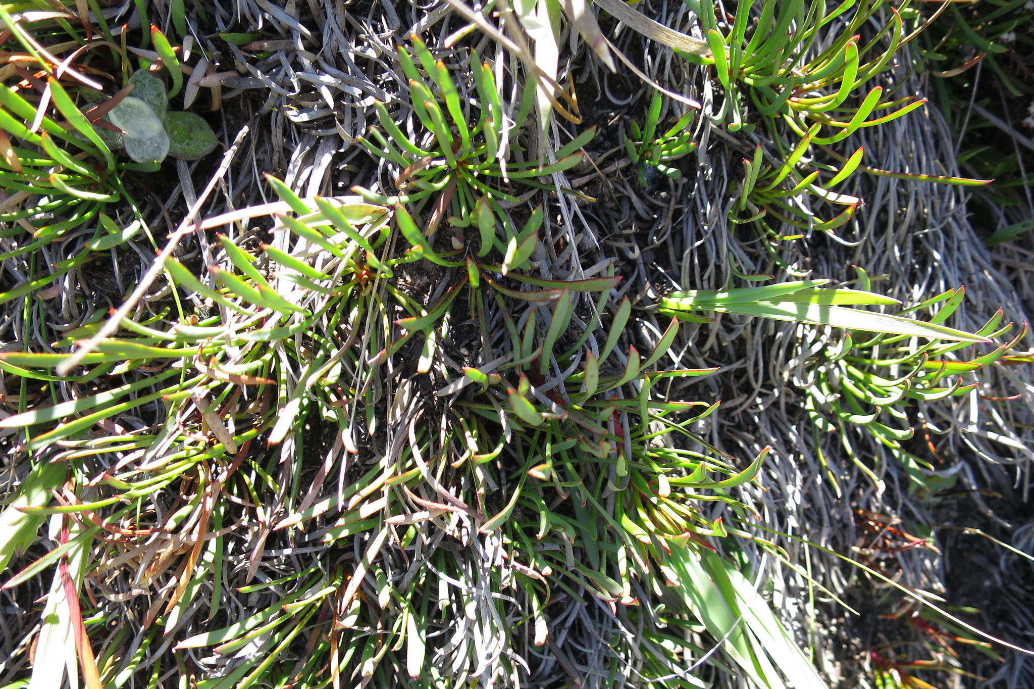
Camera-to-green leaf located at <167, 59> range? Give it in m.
Close to 0.209 m.
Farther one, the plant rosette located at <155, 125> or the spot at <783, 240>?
The spot at <783, 240> is deeper.
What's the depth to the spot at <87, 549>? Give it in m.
0.225 m or so.
